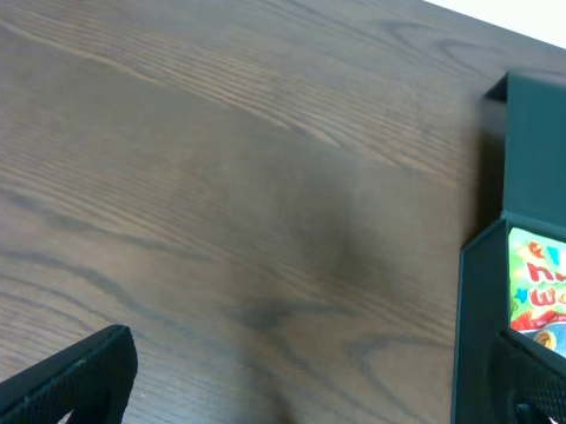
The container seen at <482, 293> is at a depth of 34.3 cm.
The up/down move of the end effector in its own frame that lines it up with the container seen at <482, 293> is 14.4 cm down.
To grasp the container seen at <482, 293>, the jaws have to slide right.
